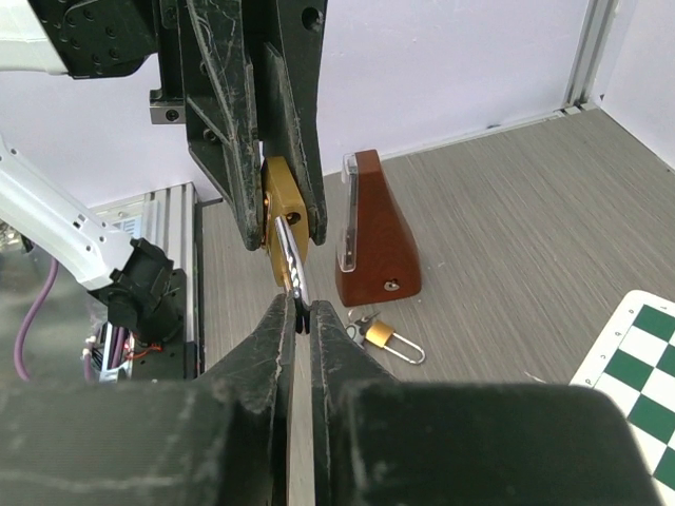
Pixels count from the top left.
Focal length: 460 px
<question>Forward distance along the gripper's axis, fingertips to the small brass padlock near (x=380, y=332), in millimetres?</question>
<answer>198 millimetres from the fingertips.</answer>
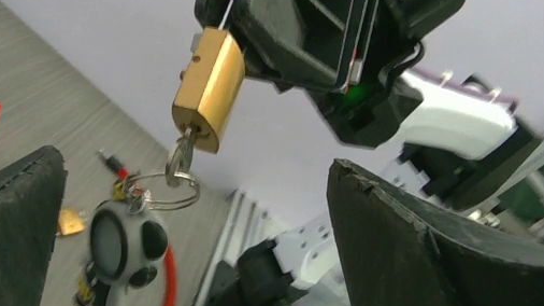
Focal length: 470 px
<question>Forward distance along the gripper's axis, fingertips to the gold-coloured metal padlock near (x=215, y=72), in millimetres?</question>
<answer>6 millimetres from the fingertips.</answer>
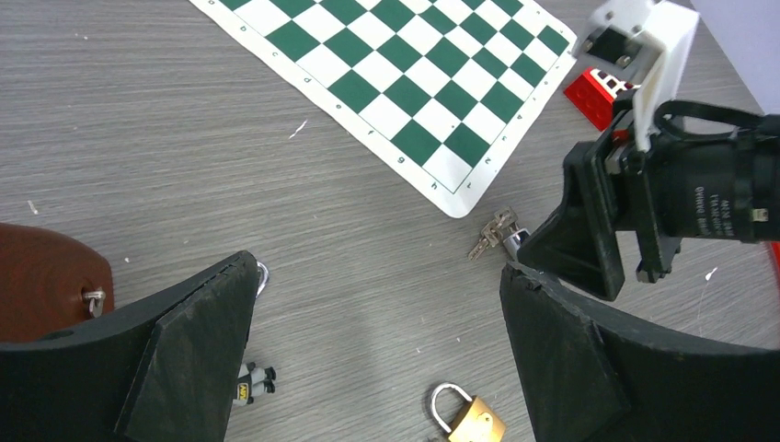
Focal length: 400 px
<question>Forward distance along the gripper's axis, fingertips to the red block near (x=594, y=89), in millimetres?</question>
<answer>305 millimetres from the fingertips.</answer>
